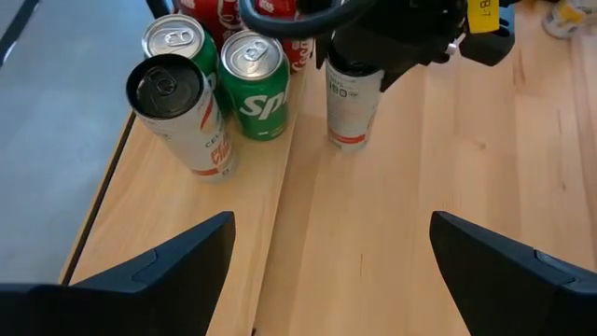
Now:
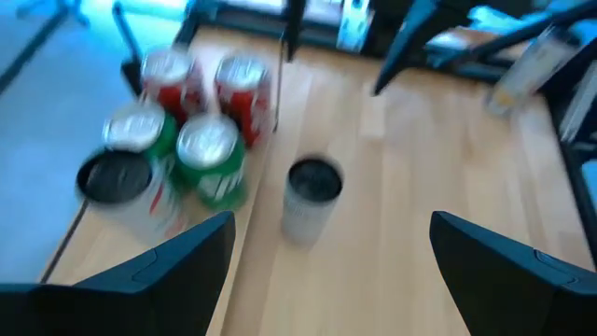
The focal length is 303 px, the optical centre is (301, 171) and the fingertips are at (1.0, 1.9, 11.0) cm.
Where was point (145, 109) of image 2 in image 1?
[184, 21]
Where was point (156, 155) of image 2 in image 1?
[201, 69]
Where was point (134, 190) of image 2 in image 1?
[184, 104]
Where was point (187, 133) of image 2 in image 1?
[229, 47]
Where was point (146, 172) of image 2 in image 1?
[197, 83]
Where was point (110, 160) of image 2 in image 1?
[158, 70]
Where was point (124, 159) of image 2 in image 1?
[172, 69]
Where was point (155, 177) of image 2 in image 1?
[206, 88]
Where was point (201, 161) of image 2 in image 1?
[246, 77]
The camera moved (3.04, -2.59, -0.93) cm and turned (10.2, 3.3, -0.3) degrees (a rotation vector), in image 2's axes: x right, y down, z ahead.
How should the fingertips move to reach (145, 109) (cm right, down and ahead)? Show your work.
Same point in image 1: (184, 21)
Lens distortion: small
Corrected for the turn = (184, 21) rotated by (-10.2, -3.3, 0.3) degrees = (173, 80)
Parallax in y = 80 - 109 = -29 px
Pixels from centre = 80 - 171 = -91 px
Depth = (focal length · move down - pixels from centre · move ahead) / parallax = (303 · (-2.59) - (-91) · (-0.93)) / (-29) = (-784.77 - 84.63) / (-29) = -869.4 / (-29) = 30.0 cm
Right of the camera = (x - centre x) · depth / focal length = (145 - 301) · 30.0 / 303 = -15.4 cm
Down from the camera = (y - centre y) · depth / focal length = (109 - 171) · 30.0 / 303 = -6.1 cm
From the fingertips = (right, down, depth) - fingertips = (-15.4, -6.1, 30.0) - (1.0, 1.9, 11.0) = (-16.4, -8.0, 19.0) cm
If I closed now, would that point be between the fingertips? no
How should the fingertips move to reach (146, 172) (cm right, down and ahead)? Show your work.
Same point in image 1: (197, 83)
Lens distortion: small
Corrected for the turn = (197, 83) rotated by (-10.2, -3.3, 0.3) degrees = (181, 137)
Parallax in x = 181 - 146 = 35 px
Pixels from centre = 181 - 301 = -120 px
Depth = (focal length · move right - pixels from centre · move ahead) / parallax = (303 · 3.04 - (-120) · (-0.93)) / 35 = (921.12 - 111.6) / 35 = 809.52 / 35 = 23.1 cm
Right of the camera = (x - centre x) · depth / focal length = (146 - 301) · 23.1 / 303 = -11.8 cm
Down from the camera = (y - centre y) · depth / focal length = (172 - 171) · 23.1 / 303 = 0.1 cm
From the fingertips = (right, down, depth) - fingertips = (-11.8, 0.1, 23.1) - (1.0, 1.9, 11.0) = (-12.8, -1.8, 12.1) cm
If I closed now, would that point be between the fingertips? no
